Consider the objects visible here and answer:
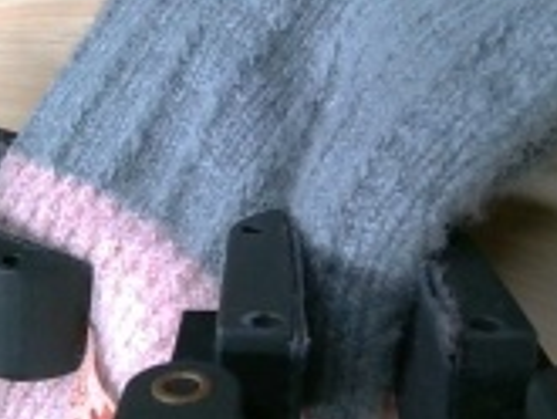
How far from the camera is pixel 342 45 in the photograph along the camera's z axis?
101 millimetres

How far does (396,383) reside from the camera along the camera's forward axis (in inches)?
3.63

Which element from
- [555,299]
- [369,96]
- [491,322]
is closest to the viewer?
[491,322]

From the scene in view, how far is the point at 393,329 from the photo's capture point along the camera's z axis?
0.291 feet

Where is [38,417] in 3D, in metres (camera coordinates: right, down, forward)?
(-0.043, 0.038, 0.131)

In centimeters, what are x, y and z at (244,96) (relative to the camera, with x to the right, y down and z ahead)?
(-0.5, -1.6, 10.5)

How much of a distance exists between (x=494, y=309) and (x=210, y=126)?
0.162ft

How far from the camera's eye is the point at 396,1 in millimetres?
97

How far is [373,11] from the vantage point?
9.9 centimetres

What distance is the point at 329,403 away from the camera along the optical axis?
9.0cm

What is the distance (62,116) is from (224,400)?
7.2 cm

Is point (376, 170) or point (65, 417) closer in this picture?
point (376, 170)

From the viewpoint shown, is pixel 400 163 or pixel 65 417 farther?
pixel 65 417

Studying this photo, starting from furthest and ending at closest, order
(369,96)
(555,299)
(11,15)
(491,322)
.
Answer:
(11,15), (555,299), (369,96), (491,322)

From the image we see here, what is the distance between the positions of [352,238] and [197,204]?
0.025 meters

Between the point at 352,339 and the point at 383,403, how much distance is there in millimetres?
10

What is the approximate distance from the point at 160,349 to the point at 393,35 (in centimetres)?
5.3

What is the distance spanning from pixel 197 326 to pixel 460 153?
37 millimetres

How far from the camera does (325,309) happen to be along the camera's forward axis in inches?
3.59

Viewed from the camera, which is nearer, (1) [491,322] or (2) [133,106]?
(1) [491,322]

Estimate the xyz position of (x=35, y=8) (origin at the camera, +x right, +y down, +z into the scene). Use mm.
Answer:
(-82, -68, 248)

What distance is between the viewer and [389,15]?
0.316 feet

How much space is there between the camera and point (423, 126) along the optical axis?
3.46 inches
